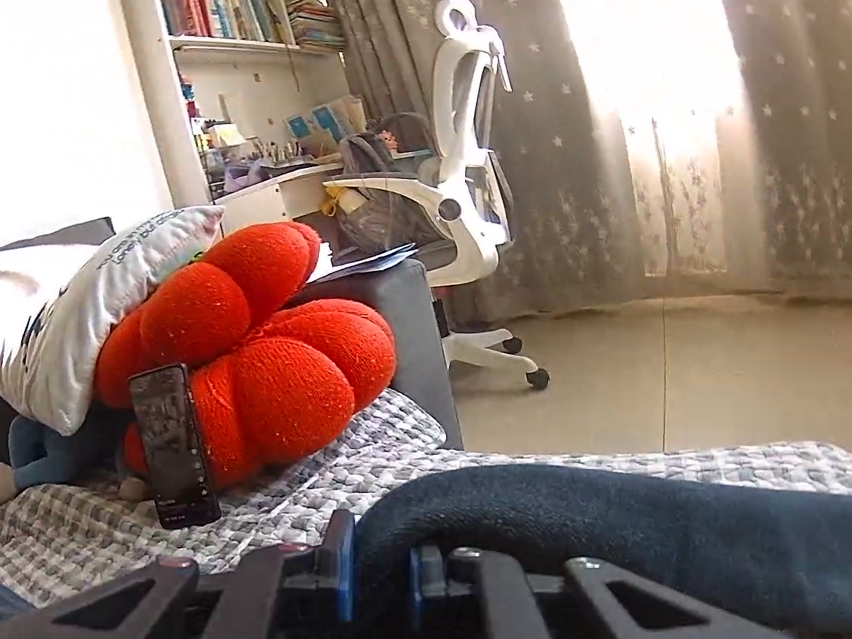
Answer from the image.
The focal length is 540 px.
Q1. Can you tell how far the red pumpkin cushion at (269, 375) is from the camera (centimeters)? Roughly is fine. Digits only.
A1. 54

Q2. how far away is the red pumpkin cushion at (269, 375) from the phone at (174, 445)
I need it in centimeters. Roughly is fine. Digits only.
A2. 12

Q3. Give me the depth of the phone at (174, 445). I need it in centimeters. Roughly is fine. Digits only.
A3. 52

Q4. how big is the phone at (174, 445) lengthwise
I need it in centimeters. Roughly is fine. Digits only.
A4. 16

